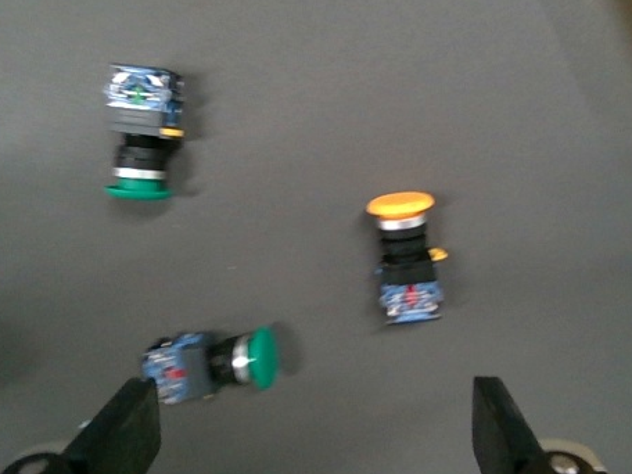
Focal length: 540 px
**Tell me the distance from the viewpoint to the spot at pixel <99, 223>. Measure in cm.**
35.7 cm

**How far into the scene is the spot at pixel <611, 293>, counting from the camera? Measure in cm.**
34.7 cm

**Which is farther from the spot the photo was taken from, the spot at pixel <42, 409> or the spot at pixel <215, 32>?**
the spot at pixel <42, 409>

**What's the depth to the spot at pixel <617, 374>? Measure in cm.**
35.9 cm

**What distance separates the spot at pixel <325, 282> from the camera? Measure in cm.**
35.7 cm

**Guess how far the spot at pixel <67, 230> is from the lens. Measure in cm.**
35.9 cm

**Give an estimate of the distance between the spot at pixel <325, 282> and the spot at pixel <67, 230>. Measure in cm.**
17.3 cm

